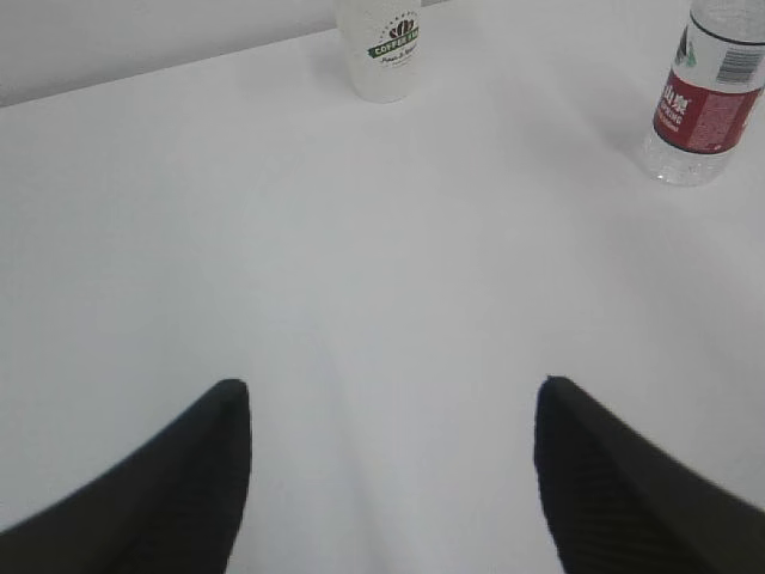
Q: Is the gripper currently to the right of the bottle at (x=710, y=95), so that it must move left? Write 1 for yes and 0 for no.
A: 0
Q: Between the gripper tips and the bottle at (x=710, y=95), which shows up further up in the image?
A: the bottle at (x=710, y=95)
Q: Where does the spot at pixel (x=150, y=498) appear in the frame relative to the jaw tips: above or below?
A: below
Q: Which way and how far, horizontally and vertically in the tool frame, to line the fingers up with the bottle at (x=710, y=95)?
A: right 8.5 inches / up 1.5 inches
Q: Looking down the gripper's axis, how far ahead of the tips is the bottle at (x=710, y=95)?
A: approximately 12.4 inches
